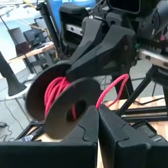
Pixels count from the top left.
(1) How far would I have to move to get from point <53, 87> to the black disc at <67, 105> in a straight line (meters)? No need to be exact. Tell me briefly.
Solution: Around 0.02 m.
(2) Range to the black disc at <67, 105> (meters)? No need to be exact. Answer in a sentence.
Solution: I'd estimate 0.14 m.
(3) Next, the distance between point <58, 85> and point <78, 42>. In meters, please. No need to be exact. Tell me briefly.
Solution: Straight line: 0.12 m.
